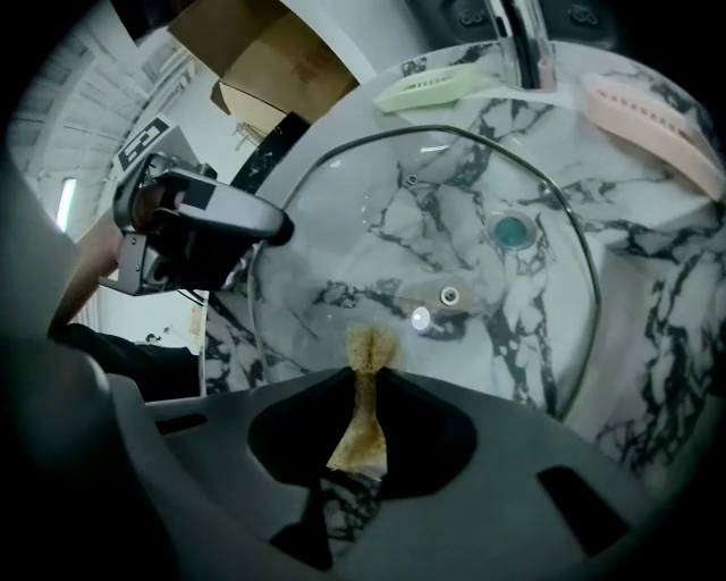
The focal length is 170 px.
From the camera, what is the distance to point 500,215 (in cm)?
17.1

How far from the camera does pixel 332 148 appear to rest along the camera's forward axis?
187 millimetres

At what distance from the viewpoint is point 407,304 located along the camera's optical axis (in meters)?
0.202

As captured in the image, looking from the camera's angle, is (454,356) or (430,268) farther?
(430,268)

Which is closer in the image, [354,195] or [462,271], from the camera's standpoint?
[462,271]

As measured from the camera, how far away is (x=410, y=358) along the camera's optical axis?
17.7cm

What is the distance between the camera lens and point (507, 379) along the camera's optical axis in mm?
118

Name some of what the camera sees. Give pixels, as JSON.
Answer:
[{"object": "cream tray", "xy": [437, 83]}, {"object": "sink", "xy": [533, 301]}, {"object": "pink tray", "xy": [647, 115]}, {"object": "glass pot lid", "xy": [454, 194]}]

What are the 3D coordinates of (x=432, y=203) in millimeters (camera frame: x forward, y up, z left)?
(234, 127, -104)

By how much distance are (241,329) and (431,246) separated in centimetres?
24.8

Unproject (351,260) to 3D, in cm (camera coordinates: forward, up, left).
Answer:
(28.3, 4.5, 2.1)

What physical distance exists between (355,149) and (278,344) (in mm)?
280

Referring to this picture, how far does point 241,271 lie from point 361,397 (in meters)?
0.214

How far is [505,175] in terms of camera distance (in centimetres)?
14.2

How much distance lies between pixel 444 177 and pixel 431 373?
0.874 ft

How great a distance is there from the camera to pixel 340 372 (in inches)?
3.76

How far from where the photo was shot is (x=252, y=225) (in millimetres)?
97

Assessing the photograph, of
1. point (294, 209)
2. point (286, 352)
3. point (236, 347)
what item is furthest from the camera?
point (294, 209)
